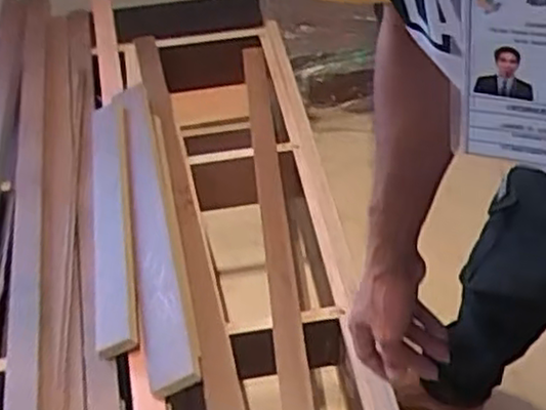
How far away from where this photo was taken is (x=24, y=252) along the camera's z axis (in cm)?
112.7

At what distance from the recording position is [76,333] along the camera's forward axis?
1016 millimetres

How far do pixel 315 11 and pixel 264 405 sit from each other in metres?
1.049

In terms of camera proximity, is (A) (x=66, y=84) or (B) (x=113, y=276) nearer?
(B) (x=113, y=276)

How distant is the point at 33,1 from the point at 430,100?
1.195 meters

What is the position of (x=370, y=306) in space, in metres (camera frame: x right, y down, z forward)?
(0.093, 0.098, 0.715)

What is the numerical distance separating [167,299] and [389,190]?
1.483ft

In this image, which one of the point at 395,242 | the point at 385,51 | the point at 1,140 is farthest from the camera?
the point at 1,140

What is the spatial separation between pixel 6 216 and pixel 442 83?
814 mm

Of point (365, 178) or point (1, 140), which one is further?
point (365, 178)

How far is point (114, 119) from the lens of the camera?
1304mm

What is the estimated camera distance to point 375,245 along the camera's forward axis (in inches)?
27.17

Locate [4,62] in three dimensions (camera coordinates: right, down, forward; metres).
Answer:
(-0.516, -0.275, 1.448)

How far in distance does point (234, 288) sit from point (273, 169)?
0.234 metres

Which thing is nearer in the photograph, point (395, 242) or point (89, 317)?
point (395, 242)

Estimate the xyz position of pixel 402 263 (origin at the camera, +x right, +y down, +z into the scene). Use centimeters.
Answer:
(12.2, 5.6, 70.6)

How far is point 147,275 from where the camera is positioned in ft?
3.433

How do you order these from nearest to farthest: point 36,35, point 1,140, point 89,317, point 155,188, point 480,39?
point 480,39 → point 89,317 → point 155,188 → point 1,140 → point 36,35

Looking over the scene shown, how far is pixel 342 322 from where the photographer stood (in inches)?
41.22

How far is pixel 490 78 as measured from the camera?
28.8 cm

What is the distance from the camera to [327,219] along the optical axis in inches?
45.43

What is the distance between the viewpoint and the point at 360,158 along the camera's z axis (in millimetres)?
1699

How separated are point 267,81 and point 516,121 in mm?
1117
